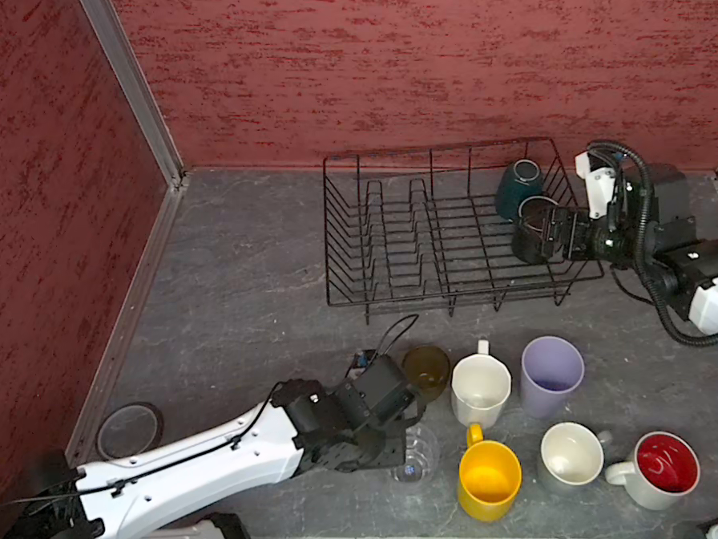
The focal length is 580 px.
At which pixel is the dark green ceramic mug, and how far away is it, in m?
(524, 180), 1.050 m
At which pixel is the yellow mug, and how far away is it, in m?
(490, 473), 0.833 m
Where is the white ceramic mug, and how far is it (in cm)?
(480, 382), 87.7 cm
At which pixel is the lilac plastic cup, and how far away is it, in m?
(551, 366), 0.851 m
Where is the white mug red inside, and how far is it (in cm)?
(663, 468), 83.6 cm
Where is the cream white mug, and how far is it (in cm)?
(570, 455), 84.3 cm
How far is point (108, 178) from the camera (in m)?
1.03
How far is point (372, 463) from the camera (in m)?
0.71
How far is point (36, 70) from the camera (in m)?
0.84
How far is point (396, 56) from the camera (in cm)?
105.0
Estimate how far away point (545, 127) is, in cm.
118.5
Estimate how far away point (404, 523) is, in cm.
80.7
